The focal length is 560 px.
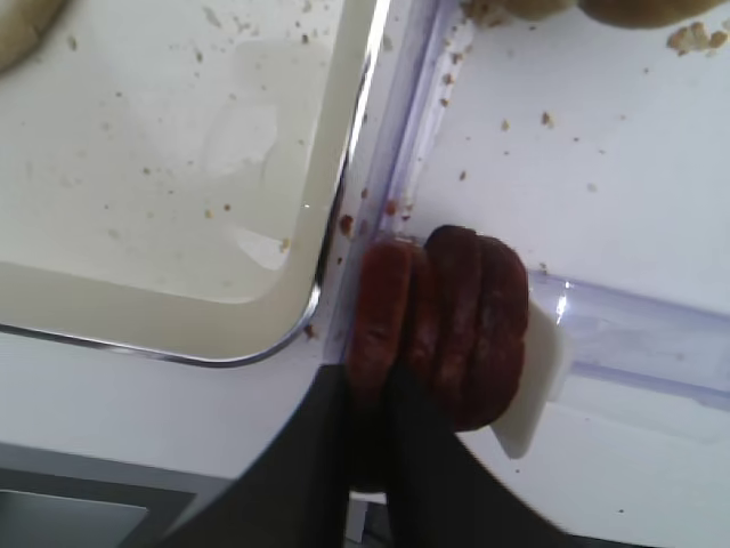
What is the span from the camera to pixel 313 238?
7.02 inches

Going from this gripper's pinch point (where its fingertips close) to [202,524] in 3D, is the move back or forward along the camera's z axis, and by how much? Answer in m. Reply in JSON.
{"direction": "back", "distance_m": 0.053}

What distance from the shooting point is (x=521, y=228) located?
0.188 m

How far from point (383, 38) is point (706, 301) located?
0.482ft

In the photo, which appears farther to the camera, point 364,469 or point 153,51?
point 153,51

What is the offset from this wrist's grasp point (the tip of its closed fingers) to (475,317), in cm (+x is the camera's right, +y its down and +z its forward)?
(2.3, -2.0, 0.2)

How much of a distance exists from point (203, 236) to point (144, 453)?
3.40 inches

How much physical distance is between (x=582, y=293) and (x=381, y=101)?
0.319 ft

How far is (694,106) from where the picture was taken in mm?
180

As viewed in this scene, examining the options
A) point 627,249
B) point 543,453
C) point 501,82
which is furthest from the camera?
point 543,453

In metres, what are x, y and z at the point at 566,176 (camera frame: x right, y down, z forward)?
(0.065, -0.026, 0.184)

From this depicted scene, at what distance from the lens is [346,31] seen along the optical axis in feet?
0.530

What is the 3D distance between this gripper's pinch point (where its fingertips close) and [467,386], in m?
0.022

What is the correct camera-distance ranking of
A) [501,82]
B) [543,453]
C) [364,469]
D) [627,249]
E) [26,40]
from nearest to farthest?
1. [364,469]
2. [26,40]
3. [501,82]
4. [627,249]
5. [543,453]

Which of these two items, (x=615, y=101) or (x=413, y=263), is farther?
(x=615, y=101)

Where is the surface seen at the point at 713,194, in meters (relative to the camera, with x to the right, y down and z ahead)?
(0.116, -0.021, 0.190)

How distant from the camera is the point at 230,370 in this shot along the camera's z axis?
0.643 ft

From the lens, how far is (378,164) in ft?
0.583

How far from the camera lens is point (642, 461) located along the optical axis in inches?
8.76

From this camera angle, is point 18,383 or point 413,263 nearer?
point 413,263

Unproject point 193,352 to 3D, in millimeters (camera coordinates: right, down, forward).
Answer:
(-53, 29, 168)

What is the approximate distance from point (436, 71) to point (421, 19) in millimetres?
15

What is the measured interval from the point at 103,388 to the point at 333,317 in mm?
83

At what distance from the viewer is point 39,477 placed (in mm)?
388

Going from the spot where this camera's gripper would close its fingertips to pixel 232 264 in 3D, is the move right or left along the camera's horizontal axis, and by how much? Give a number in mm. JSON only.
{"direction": "left", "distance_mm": 44}

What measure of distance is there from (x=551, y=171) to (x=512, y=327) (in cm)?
8.0

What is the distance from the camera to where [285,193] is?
0.578 ft
